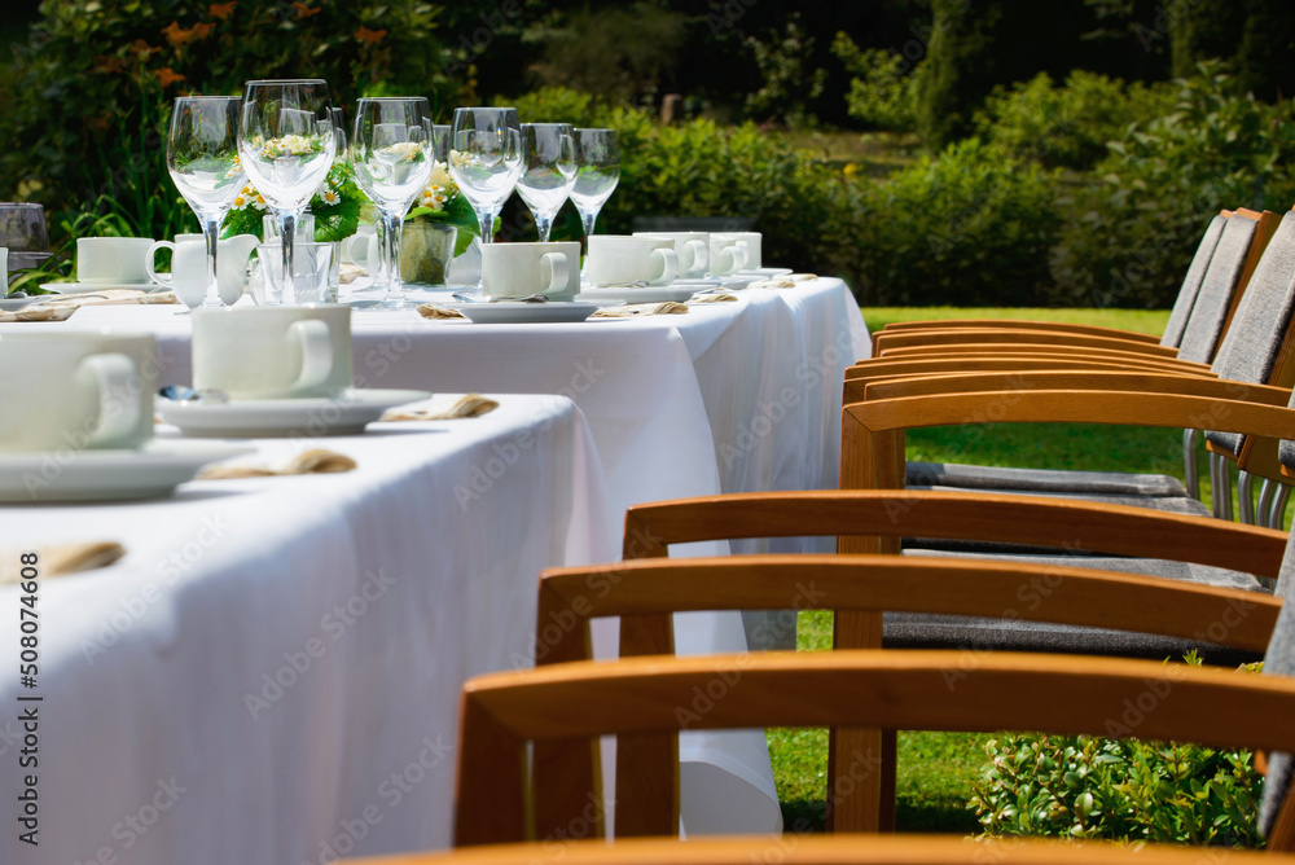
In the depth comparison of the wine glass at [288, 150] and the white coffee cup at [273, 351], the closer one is the white coffee cup.
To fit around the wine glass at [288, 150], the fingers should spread 0.09 m.
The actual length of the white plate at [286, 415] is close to 0.17 m.
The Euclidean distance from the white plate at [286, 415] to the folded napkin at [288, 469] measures 0.13 m.
